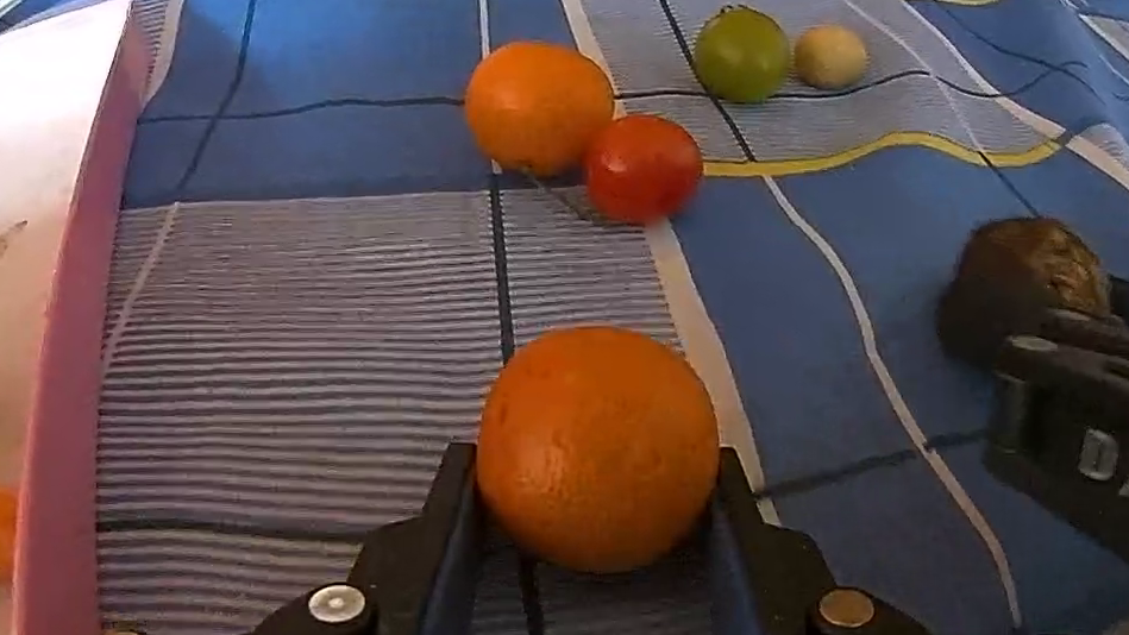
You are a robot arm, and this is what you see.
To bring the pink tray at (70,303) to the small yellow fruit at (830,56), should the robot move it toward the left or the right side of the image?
right
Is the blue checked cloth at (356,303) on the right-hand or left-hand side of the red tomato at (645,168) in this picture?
left
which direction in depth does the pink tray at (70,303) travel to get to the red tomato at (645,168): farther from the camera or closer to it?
farther
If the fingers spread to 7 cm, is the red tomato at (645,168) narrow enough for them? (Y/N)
Y
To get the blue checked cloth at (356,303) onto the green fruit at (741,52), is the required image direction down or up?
up
